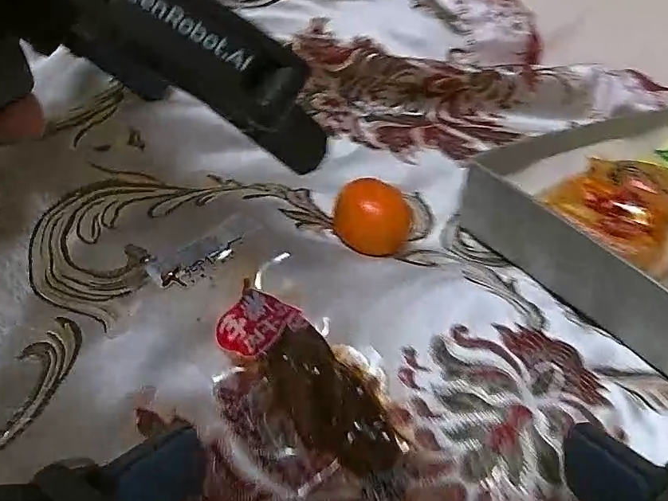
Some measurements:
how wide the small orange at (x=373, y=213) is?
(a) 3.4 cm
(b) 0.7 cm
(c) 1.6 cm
a
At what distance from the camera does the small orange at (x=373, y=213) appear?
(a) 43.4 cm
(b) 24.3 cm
b
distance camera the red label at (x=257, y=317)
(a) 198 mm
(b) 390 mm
a
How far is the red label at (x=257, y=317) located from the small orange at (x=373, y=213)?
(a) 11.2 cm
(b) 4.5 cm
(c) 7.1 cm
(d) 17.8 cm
c
